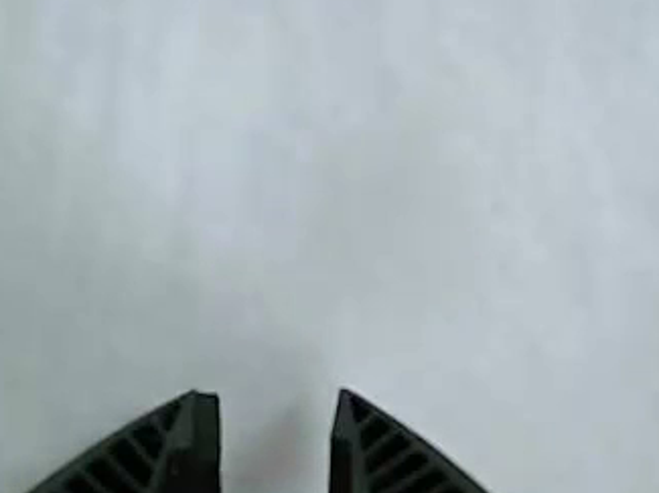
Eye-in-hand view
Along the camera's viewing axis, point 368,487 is 11.1 centimeters out.
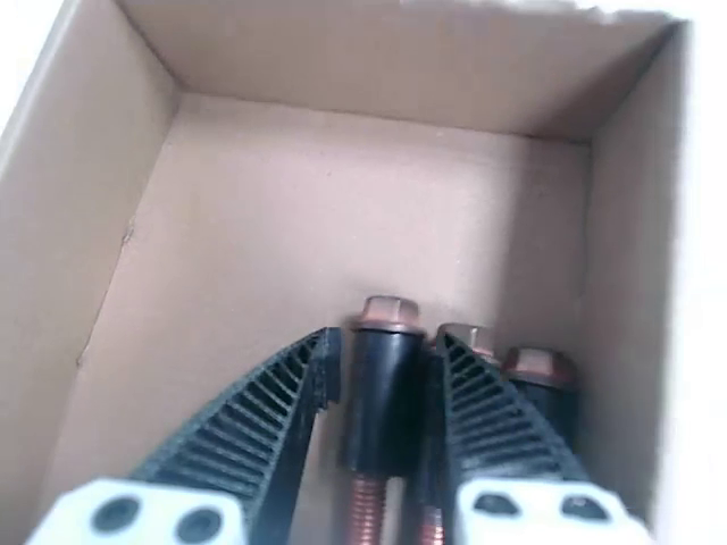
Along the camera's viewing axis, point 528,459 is 8.6 centimeters out.
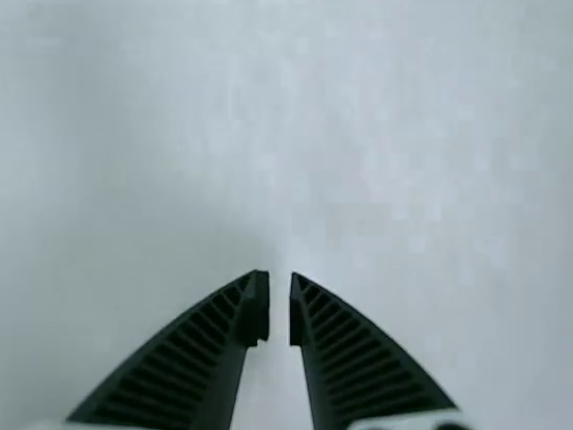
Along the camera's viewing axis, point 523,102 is 14.3 centimeters out.
